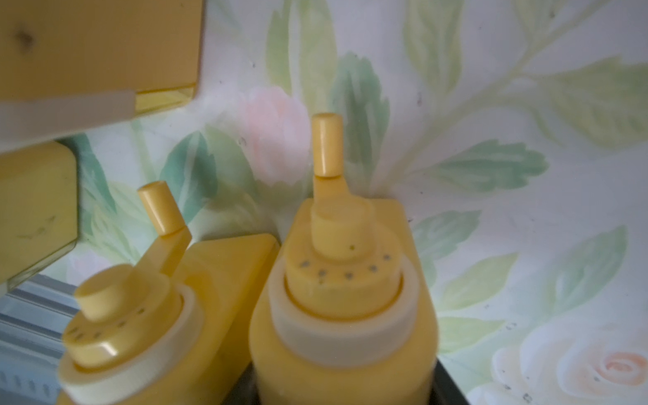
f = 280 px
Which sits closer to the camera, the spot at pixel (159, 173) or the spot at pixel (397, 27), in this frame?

The spot at pixel (397, 27).

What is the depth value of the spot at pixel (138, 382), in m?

Roughly 0.073 m.

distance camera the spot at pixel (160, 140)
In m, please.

Roughly 0.129 m.

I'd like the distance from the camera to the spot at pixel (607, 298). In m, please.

Roughly 0.129 m.

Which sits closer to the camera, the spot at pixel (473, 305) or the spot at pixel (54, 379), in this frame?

The spot at pixel (473, 305).

